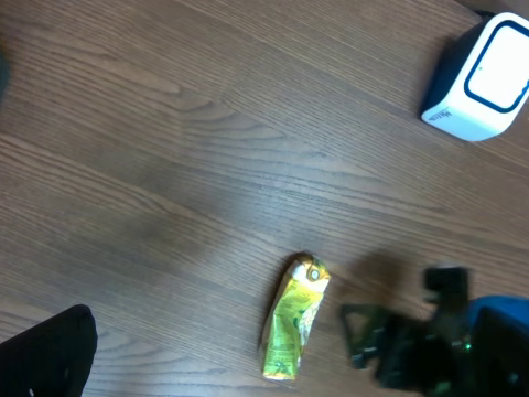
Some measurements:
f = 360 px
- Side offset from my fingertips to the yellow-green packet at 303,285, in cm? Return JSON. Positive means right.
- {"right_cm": 2.9}
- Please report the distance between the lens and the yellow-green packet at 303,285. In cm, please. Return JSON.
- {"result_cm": 40.7}
